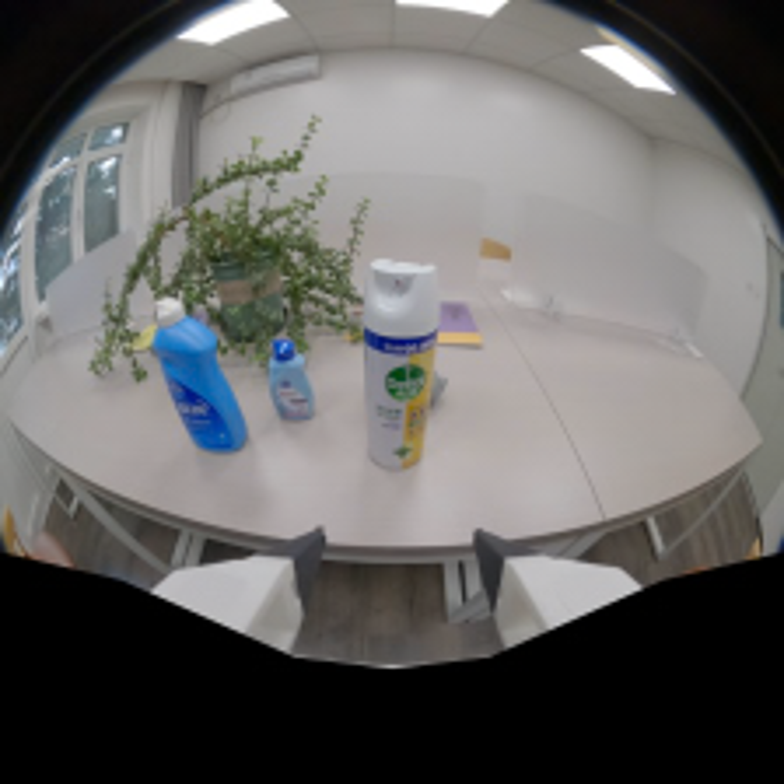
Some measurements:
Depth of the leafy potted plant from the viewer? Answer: 46.2 cm
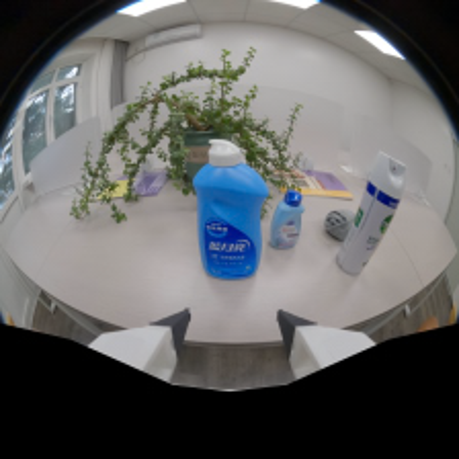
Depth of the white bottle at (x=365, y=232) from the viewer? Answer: 21.0 cm
